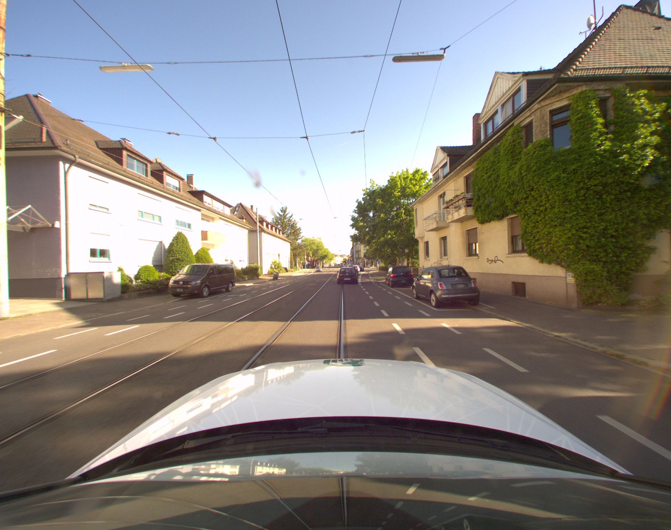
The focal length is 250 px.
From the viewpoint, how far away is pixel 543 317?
7009 mm

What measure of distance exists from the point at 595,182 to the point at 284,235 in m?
64.1

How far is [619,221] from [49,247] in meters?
22.8

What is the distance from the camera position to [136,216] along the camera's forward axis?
16180 millimetres

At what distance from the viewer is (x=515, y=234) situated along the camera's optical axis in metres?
10.6

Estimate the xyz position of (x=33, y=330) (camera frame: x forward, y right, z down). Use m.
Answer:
(7.39, -9.03, 1.95)

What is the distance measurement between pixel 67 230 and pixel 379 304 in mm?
15235

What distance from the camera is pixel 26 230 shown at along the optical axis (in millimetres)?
11600

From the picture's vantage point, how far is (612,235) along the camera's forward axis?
25.8 feet

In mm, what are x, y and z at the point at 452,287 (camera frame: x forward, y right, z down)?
(8414, 3759, 808)

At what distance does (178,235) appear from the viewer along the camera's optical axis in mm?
18147

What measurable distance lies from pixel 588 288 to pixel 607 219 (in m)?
2.20

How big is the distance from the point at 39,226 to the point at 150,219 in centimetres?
602

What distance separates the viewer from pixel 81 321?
8.68 metres

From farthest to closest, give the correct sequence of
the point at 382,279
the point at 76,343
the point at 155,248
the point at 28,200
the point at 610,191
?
the point at 382,279 > the point at 155,248 > the point at 28,200 > the point at 610,191 > the point at 76,343

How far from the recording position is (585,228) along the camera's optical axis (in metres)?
7.78

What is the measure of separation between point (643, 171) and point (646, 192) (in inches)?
28.2

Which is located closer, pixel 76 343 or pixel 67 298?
pixel 76 343

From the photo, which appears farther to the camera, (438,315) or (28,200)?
(28,200)

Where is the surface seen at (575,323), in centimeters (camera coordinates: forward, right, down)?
(628, 589, 147)

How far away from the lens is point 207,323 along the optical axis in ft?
23.2

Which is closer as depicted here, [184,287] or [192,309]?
[192,309]

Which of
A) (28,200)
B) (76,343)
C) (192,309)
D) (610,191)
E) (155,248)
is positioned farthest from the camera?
(155,248)
